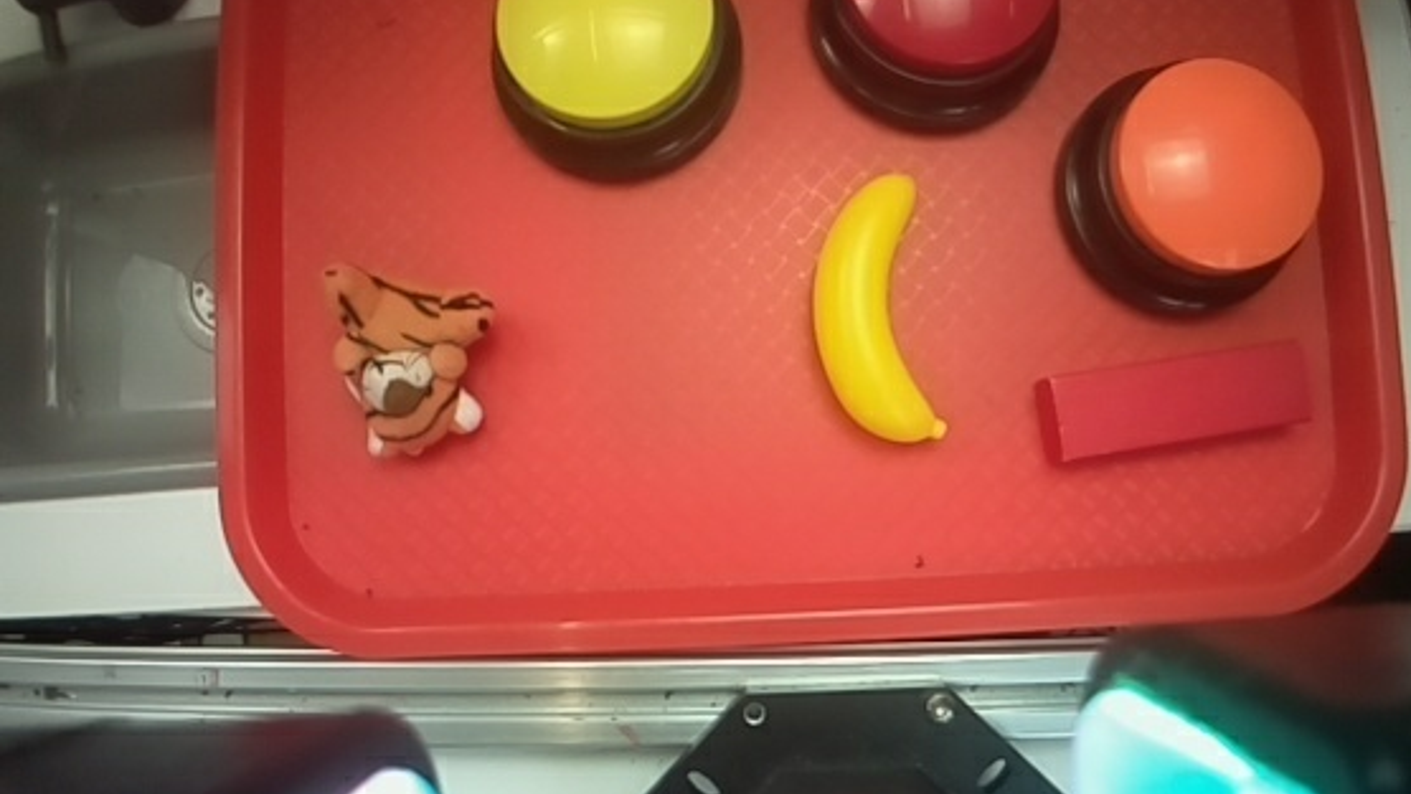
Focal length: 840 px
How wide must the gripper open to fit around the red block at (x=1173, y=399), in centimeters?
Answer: About 3.1 centimeters across.
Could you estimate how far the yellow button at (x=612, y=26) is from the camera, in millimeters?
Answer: Estimated at 264 millimeters.
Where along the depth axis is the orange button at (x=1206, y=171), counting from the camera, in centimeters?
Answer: Close to 26.6 centimeters.
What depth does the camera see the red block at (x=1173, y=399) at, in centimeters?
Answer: Roughly 29.3 centimeters.
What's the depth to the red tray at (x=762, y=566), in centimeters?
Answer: Its depth is about 30.2 centimeters.
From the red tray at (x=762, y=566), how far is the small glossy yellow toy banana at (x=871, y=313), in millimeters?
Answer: Looks like 97 millimeters.
